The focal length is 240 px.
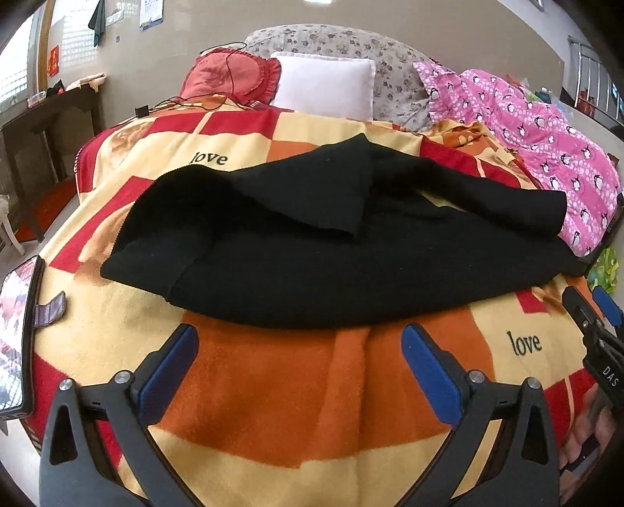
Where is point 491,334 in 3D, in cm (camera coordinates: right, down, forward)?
(14.8, 6.1, 13.4)

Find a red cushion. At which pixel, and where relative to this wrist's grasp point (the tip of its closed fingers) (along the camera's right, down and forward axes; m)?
[230,78], offset (-0.250, -0.679, 0.549)

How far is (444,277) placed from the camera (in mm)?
158

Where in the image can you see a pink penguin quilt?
(546, 145)

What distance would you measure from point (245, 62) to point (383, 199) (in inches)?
33.06

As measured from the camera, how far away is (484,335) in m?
0.134

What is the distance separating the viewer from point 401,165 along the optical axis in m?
0.230

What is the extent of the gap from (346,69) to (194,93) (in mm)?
568

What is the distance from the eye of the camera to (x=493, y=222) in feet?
0.772

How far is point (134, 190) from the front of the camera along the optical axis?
230 mm

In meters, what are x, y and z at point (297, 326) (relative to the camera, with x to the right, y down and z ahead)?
(-0.001, 0.039, 0.128)

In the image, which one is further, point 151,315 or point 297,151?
point 297,151

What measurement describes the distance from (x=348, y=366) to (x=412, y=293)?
6.8 centimetres

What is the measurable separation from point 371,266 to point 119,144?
1.928 ft

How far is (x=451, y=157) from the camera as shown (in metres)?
0.312

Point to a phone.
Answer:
(20, 336)

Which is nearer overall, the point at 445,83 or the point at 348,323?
the point at 348,323

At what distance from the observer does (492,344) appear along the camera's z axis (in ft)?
0.420

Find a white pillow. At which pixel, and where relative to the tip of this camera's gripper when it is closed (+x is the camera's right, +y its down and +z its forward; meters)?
[323, 89], offset (0.085, -0.603, 0.549)

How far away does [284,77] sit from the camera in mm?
681

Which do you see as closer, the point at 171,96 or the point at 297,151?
the point at 297,151
